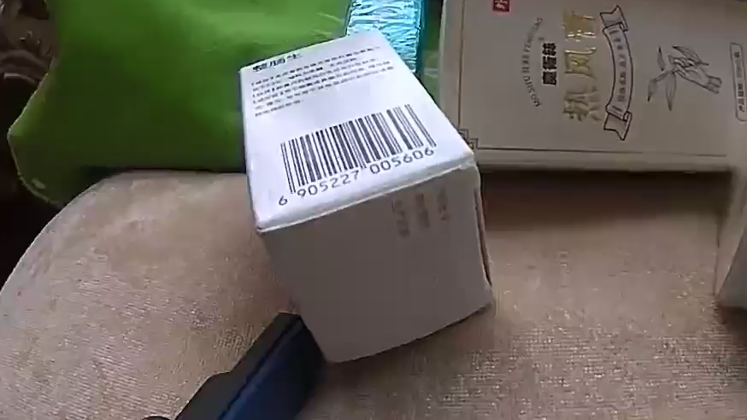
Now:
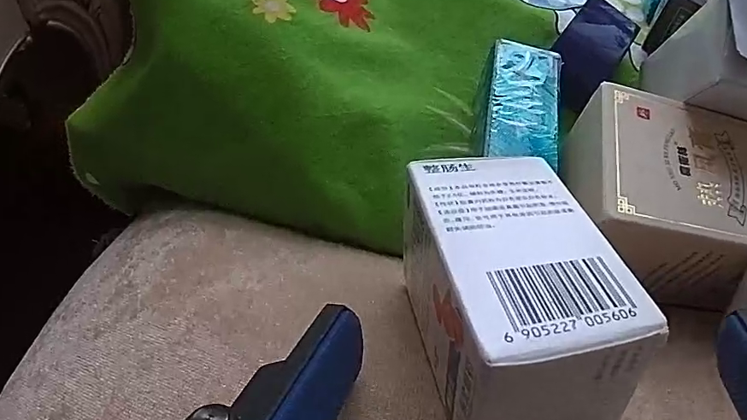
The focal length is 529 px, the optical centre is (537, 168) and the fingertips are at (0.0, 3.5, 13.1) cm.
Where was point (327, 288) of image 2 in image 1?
[214, 208]
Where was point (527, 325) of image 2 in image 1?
[305, 185]
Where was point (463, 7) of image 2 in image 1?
out of view
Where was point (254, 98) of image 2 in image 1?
[146, 55]
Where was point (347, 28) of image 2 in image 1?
out of view
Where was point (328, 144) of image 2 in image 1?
[213, 79]
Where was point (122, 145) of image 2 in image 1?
[51, 139]
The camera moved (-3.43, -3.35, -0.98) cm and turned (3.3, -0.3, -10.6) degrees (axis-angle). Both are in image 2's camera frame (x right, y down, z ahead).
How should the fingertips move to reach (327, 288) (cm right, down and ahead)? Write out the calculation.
In image 1: (214, 208)
Lens distortion: too large to triangulate
Depth by eye ≈ 14.5 cm
Right of the camera ≈ -6.2 cm
Down from the camera ≈ 3.6 cm
Offset = (right, down, depth) - fingertips = (-6.2, 3.6, 14.5) - (0.0, 3.5, 13.1) = (-6.2, 0.1, 1.4) cm
Would the fingertips close on that exact spot? no
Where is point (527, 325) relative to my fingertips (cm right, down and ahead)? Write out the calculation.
In image 1: (305, 185)
Lens distortion: large, but it mostly cancels out here
Corrected for the turn = (305, 185) rotated by (-3.3, 0.3, 10.6) degrees = (306, 173)
Disparity in x = 306 - 527 = -221 px
Pixels from centre = 306 - 537 = -231 px
Depth = (focal length * move right - pixels from centre * move ahead) / disparity = (529 * (-3.43) - (-231) * (-0.98)) / (-221) = (-1814.47 - 226.38) / (-221) = -2040.85 / (-221) = 9.2 cm
Right of the camera = (x - centre x) * depth / focal length = (527 - 537) * 9.2 / 529 = -0.2 cm
Down from the camera = (y - centre y) * depth / focal length = (325 - 168) * 9.2 / 529 = 2.7 cm
Offset = (right, down, depth) - fingertips = (-0.2, 2.7, 9.2) - (0.0, 3.5, 13.1) = (-0.2, -0.8, -3.9) cm
Would the fingertips close on that exact spot? maybe
